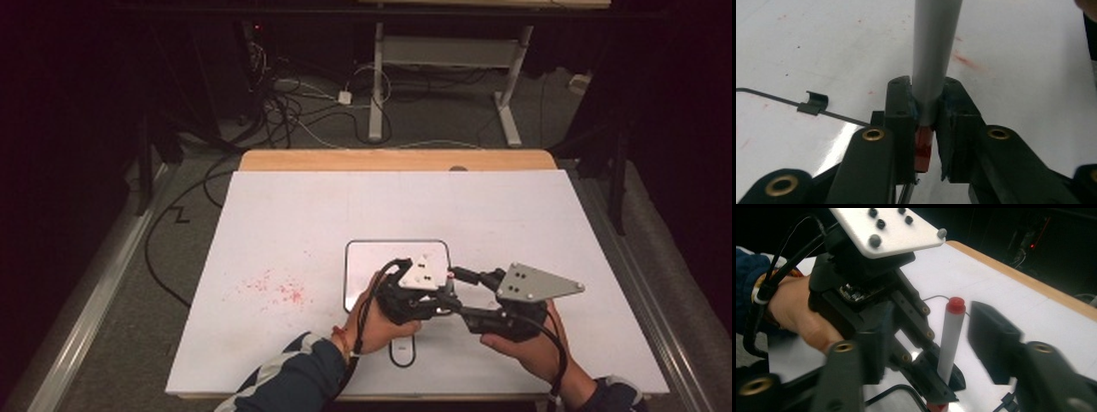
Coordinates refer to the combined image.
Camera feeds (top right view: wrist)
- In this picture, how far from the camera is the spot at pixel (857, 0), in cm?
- approx. 29.4 centimeters
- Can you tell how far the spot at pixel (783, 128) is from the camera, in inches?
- approx. 6.8 inches
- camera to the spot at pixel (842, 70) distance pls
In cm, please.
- approx. 21.8 centimeters
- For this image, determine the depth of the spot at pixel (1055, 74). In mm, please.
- approx. 233 millimeters
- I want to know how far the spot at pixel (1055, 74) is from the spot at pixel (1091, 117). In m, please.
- approx. 0.050 meters
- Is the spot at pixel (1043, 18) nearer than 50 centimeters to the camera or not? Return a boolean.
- true
